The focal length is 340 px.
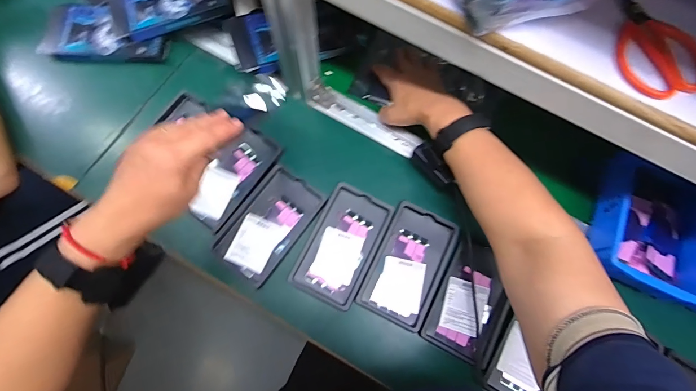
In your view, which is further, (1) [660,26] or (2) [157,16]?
(2) [157,16]

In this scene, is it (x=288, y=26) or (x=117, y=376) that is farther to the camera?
(x=117, y=376)

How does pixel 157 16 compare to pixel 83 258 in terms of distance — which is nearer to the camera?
pixel 83 258

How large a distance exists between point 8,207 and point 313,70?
0.65m

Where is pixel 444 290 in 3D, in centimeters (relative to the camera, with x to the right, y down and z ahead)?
(13.3, 13.3, 46.6)

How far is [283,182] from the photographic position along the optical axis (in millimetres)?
492

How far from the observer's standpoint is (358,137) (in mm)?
543

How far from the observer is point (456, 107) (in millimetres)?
433

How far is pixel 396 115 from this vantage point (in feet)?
1.62

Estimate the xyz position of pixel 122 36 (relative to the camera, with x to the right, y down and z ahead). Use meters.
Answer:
(-0.354, -0.249, 0.526)

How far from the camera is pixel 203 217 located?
473mm

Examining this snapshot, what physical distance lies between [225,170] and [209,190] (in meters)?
0.04

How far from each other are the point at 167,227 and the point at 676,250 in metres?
0.71

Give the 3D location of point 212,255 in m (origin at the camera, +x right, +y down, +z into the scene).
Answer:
(-0.187, 0.083, 0.462)

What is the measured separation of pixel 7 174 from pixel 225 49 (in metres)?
0.36

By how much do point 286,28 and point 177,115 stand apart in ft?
0.74

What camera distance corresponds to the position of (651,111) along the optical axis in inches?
11.75

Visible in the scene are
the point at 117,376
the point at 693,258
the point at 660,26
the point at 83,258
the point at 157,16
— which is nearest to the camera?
the point at 83,258

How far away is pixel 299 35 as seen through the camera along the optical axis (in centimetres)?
41.6

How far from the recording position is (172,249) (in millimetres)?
467

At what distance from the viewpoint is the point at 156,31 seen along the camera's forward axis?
0.53 metres

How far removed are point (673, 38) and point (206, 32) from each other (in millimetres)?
610

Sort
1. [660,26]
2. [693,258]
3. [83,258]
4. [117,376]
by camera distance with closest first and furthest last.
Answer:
1. [83,258]
2. [660,26]
3. [693,258]
4. [117,376]
